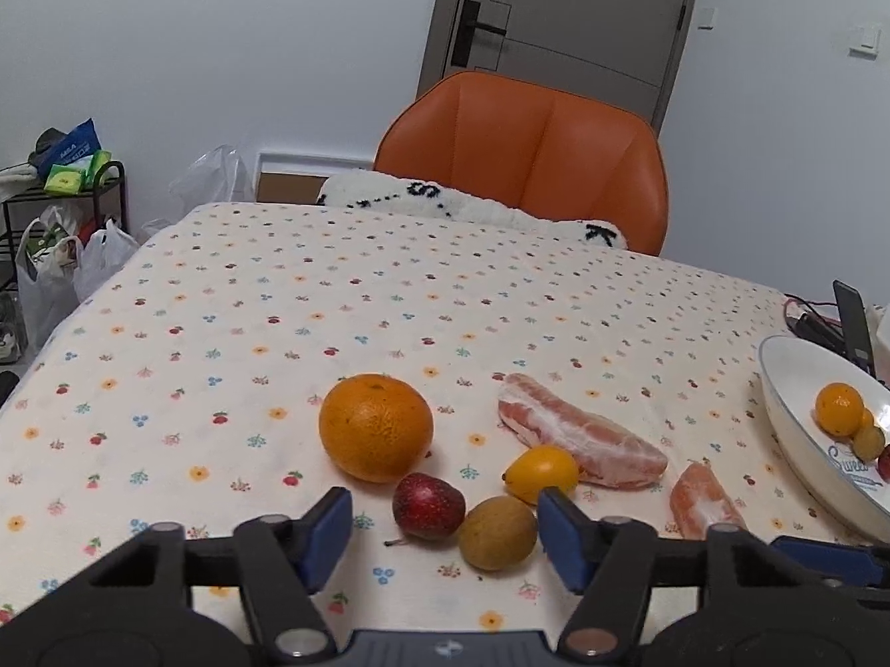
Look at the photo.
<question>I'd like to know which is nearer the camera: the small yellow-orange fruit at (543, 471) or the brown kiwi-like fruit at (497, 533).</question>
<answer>The brown kiwi-like fruit.</answer>
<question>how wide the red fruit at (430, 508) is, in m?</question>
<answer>0.025 meters.</answer>
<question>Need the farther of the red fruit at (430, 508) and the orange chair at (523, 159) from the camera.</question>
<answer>The orange chair.</answer>
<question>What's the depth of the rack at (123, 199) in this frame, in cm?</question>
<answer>138.9 centimeters.</answer>
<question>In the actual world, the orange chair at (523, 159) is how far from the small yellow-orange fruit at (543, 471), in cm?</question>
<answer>71.2 centimeters.</answer>
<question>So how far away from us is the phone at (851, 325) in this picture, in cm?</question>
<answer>38.6 centimeters.</answer>
